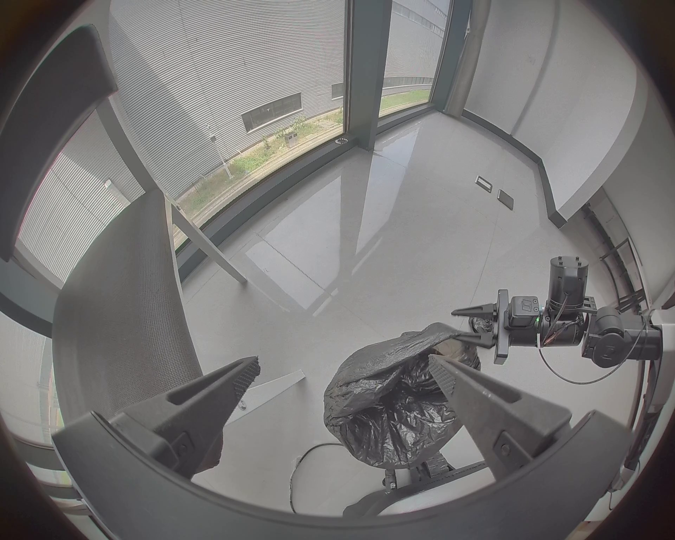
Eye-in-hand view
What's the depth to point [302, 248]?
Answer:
25.3 inches.
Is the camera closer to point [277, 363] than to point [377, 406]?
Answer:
No.
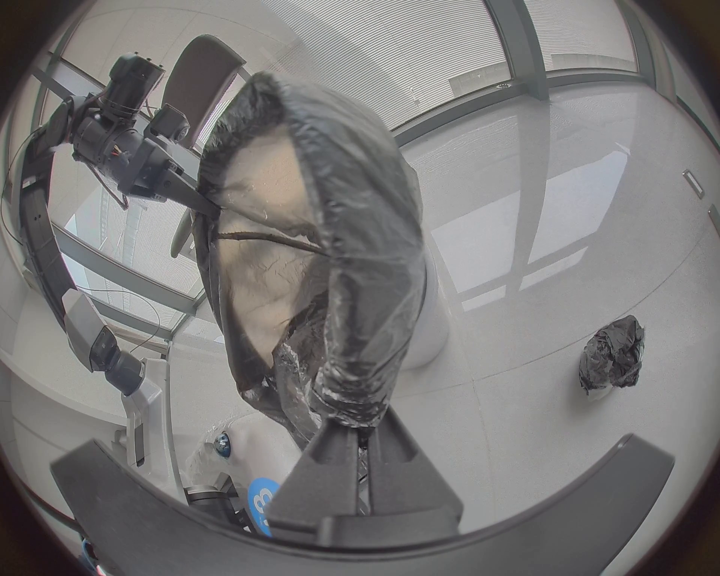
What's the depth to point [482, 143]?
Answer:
19.6 inches.
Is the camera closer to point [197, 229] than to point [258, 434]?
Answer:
Yes.
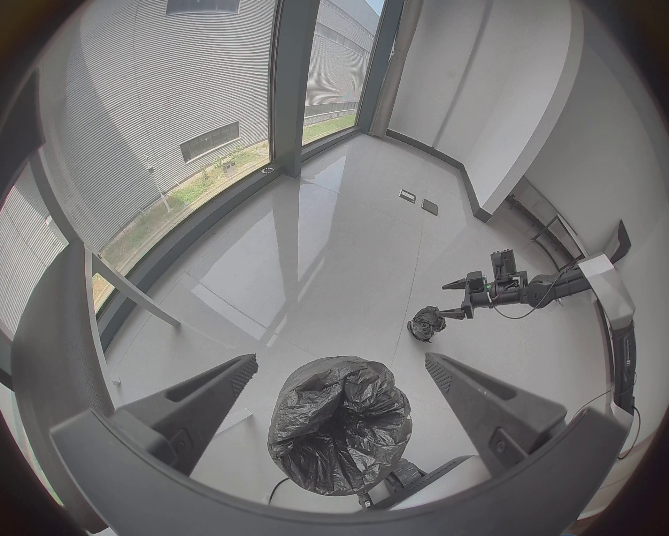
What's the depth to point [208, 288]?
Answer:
21.7 inches.
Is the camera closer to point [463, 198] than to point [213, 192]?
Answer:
No.
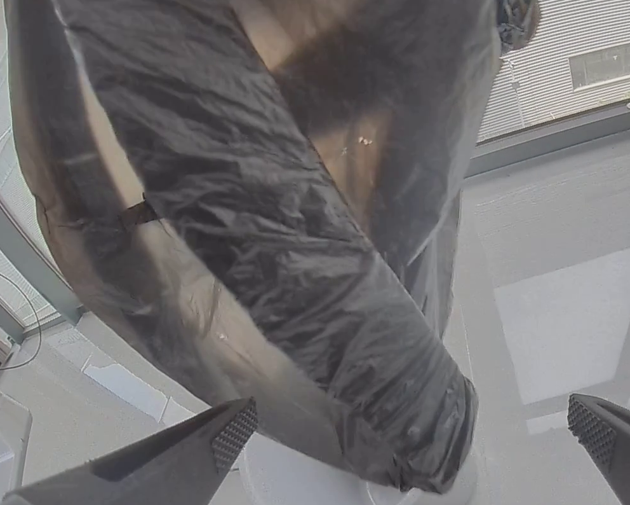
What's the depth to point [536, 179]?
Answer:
27.6 inches.
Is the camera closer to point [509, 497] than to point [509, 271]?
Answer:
Yes.
